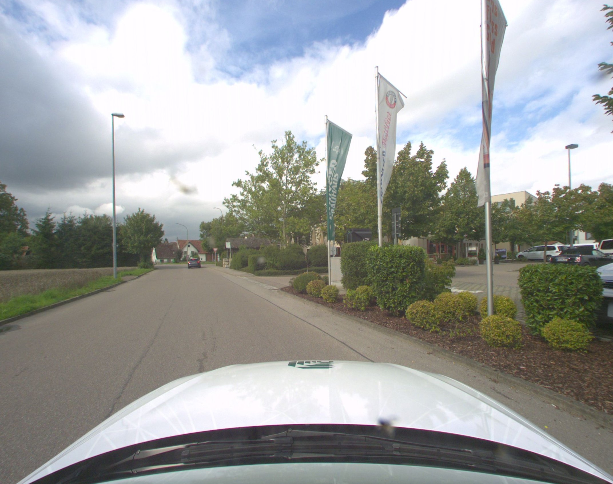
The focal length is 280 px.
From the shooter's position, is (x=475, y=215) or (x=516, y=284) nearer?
(x=516, y=284)

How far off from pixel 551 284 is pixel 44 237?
181 ft

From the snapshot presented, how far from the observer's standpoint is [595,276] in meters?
3.95

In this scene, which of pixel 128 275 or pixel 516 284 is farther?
pixel 128 275

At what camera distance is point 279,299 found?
9.83 m

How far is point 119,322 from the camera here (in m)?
7.01

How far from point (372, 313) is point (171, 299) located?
828 cm

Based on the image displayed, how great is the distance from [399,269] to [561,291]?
245 centimetres

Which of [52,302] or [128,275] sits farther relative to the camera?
[128,275]

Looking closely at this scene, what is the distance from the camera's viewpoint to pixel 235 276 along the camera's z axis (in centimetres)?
2243

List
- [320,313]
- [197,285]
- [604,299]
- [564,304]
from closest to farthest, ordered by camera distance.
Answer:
[564,304] → [604,299] → [320,313] → [197,285]

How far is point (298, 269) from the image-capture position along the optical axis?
69.9 feet

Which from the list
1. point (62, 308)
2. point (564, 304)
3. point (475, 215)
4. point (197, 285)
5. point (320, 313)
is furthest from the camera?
point (475, 215)

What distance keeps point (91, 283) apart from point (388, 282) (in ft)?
60.6

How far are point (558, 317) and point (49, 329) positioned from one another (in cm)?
1032

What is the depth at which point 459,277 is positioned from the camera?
14828mm

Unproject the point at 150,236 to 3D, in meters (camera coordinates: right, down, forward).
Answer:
(-24.29, -0.79, 43.39)

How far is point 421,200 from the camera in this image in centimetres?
1353

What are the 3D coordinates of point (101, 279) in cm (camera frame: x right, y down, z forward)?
(-1425, 257, 1919)

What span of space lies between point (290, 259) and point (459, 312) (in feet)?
52.5

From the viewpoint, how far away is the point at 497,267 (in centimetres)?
2192

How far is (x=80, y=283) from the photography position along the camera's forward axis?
48.4 ft

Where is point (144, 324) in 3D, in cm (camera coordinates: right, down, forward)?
(-395, 199, 668)
